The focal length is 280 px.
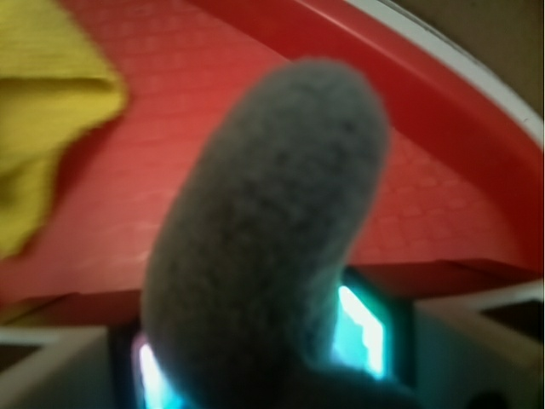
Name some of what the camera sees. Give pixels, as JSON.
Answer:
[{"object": "gray animal", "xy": [265, 246]}]

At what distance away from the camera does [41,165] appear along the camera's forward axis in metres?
0.070

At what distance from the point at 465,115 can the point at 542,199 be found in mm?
36

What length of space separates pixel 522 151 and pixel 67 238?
4.91 inches

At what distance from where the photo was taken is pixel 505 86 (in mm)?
106

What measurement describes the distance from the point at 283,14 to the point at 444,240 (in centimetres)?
7.9

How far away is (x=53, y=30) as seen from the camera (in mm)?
72

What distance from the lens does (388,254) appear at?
0.076 metres

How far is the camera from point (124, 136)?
0.078 m

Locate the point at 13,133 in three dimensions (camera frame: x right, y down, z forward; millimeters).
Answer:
(-64, -20, 68)

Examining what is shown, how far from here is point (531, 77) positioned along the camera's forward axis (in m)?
0.098

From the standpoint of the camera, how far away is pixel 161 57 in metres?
0.086

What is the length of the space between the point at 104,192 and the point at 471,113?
0.327 feet

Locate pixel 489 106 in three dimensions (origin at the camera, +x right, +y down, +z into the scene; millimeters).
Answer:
(62, -28, 70)

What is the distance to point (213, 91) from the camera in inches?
3.29
